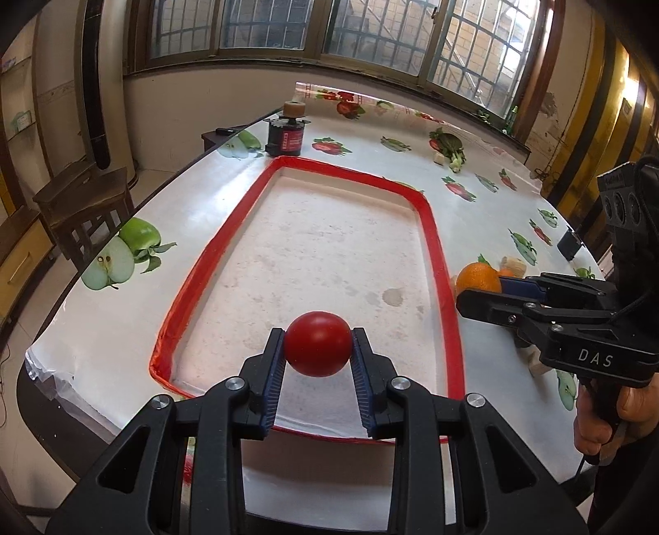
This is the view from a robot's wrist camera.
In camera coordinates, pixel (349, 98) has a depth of 494 mm.
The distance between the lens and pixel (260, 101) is 1208 mm.
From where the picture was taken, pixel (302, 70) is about 1051 mm away.
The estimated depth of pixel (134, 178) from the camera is 1496 mm.
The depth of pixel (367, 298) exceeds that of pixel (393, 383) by 138 mm.
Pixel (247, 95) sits 1185 mm from the camera.
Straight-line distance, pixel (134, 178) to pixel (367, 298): 2074 mm.
